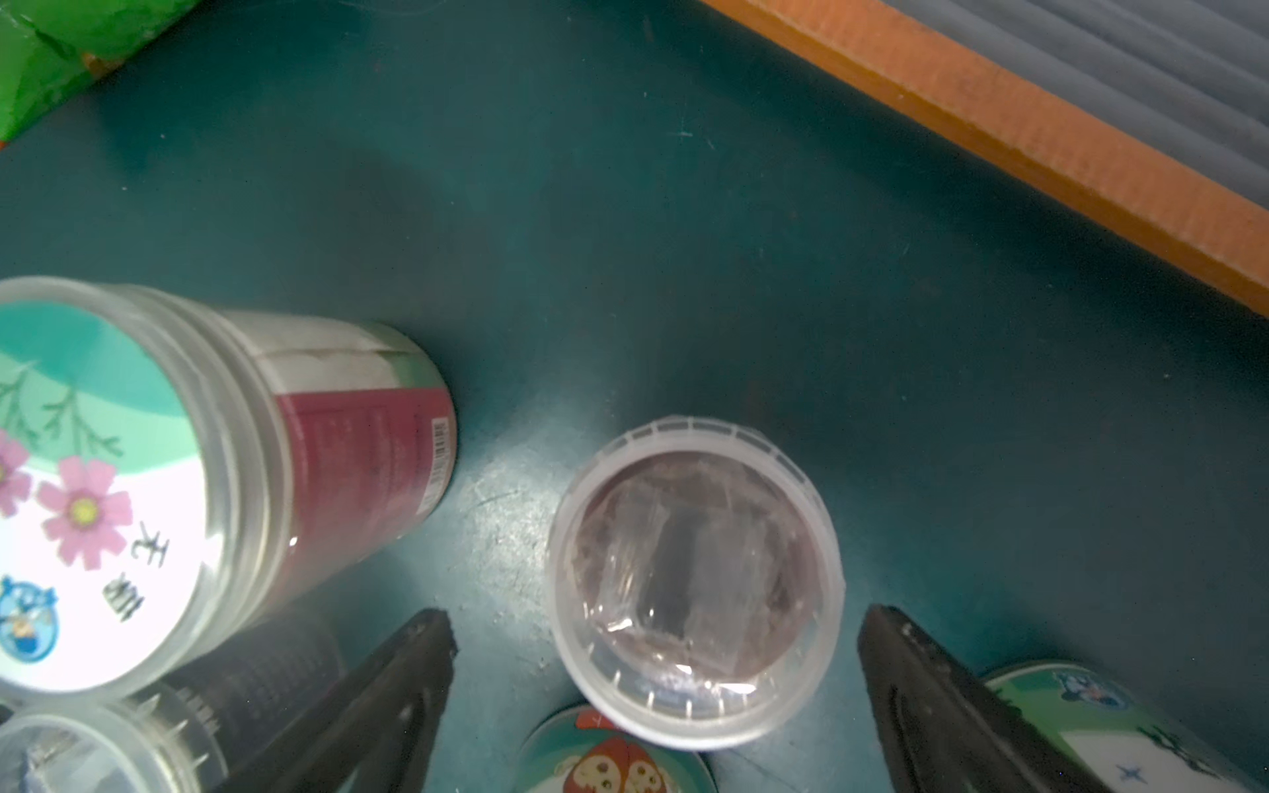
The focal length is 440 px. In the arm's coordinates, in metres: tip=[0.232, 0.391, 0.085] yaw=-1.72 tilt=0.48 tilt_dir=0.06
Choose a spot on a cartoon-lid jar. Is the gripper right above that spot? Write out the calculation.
Cartoon-lid jar: at (611, 761)
Where the gripper would land: (672, 531)
Error right in the image: about -0.018 m
Error up in the image: about -0.062 m
Image right, in the arm's axes = (cos(yaw), sin(yaw)) = (cos(-1.72), sin(-1.72)) = (-0.149, -0.989)
Image up, in the arm's axes = (-sin(yaw), cos(yaw)) = (0.989, -0.149)
Move = error right * image right + error up * image up = -0.018 * (-0.149, -0.989) + (-0.062) * (0.989, -0.149) = (-0.059, 0.027) m
New position = tip + move = (0.232, 0.391) + (-0.059, 0.027) = (0.173, 0.418) m
Length of the move = sqrt((-0.059)^2 + 0.027^2) = 0.065 m
Lined up (within 0.02 m)? 0.065 >= 0.02, so no
